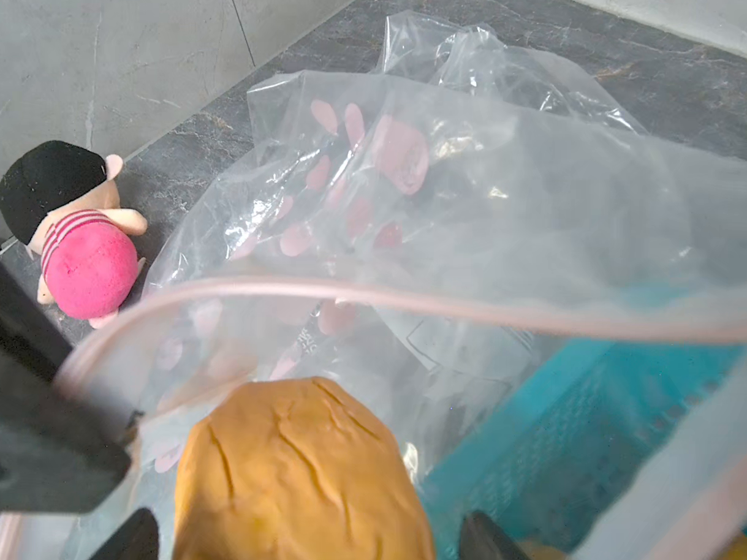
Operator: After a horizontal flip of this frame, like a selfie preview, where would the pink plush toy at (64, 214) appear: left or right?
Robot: right
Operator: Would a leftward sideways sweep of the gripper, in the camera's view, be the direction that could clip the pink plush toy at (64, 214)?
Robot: yes
